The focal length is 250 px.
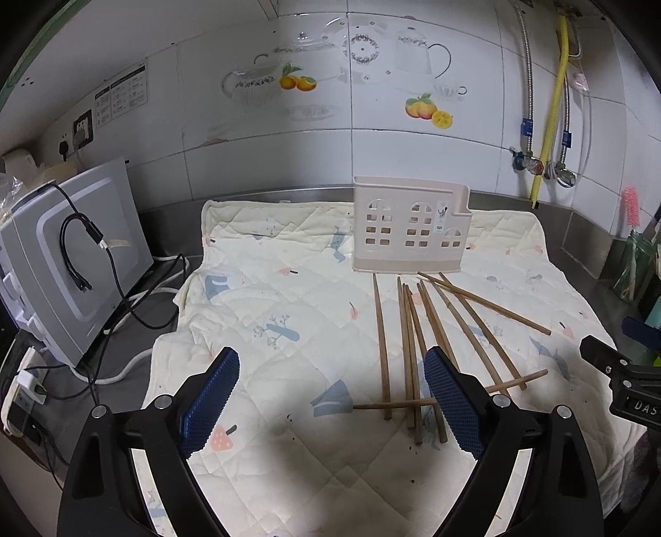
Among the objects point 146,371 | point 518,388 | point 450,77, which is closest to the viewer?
point 518,388

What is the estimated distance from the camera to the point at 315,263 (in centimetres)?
43.2

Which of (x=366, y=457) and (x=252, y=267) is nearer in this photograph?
(x=366, y=457)

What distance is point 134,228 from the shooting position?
378 millimetres

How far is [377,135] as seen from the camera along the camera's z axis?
40.3 cm

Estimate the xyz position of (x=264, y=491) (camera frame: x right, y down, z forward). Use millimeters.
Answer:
(-53, 171, 148)

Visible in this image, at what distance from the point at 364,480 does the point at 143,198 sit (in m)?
0.633

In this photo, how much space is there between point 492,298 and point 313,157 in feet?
1.279

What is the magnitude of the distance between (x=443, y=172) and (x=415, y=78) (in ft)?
0.650

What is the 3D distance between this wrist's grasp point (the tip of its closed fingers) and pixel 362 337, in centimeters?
17.2

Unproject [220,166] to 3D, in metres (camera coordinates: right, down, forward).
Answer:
(-0.211, -0.221, 0.424)

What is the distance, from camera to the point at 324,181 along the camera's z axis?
1.488ft

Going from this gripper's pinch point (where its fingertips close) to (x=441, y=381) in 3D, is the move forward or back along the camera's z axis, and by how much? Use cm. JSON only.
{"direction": "back", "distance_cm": 3.9}

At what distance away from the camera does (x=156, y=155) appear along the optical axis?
0.392m

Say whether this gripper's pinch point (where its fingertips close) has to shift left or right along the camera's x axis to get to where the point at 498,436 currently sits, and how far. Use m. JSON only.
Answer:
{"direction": "right", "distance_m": 0.049}

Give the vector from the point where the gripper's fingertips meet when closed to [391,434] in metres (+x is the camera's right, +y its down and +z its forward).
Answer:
(0.056, 0.103, 0.062)

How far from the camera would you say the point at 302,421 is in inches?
8.15

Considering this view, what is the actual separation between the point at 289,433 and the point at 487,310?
0.305m

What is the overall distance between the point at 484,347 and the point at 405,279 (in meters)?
0.165

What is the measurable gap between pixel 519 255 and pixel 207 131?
690 millimetres

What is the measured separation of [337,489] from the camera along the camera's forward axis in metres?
0.153

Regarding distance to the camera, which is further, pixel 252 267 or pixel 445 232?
pixel 252 267

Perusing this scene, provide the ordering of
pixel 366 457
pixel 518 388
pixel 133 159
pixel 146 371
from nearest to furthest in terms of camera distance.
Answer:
1. pixel 366 457
2. pixel 518 388
3. pixel 146 371
4. pixel 133 159

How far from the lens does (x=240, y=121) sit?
0.378 meters

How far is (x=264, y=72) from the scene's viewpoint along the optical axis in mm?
326

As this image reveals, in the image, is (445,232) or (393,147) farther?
(393,147)

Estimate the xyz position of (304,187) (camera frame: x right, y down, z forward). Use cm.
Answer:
(-4.6, -17.2, 44.5)
